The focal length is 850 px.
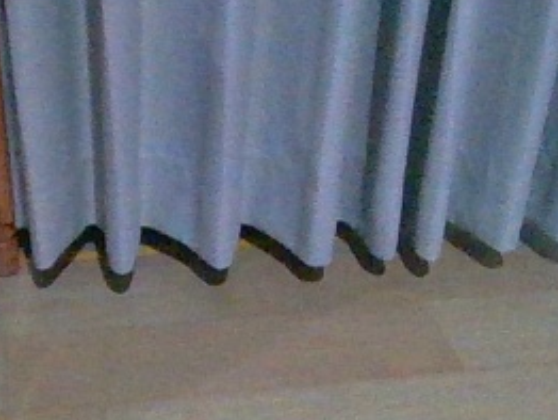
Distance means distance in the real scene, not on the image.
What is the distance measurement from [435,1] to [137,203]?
0.39m

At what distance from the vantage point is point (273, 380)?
958 mm

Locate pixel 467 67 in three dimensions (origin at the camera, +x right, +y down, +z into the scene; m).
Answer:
(0.201, -0.154, 0.951)

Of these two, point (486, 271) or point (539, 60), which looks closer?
point (539, 60)

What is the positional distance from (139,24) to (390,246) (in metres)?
0.41

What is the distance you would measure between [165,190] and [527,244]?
54.6 centimetres

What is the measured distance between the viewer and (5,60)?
890 mm

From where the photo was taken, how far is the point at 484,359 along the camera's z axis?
101.8cm

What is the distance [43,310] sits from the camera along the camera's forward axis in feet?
3.42

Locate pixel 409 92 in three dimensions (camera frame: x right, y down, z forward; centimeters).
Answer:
(14.1, -12.8, 95.8)

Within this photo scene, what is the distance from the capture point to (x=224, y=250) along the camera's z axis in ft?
3.40

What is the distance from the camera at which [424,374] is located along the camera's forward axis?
98.8 centimetres

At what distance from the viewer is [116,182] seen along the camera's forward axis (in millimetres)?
938

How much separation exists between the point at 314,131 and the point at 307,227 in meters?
0.12

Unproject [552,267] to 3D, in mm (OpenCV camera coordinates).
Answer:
(363, 78, 1189)

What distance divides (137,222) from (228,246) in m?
0.12

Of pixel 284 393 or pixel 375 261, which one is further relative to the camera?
pixel 375 261

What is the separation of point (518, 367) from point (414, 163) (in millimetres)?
264

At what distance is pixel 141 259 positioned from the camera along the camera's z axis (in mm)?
1155

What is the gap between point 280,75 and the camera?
943 mm
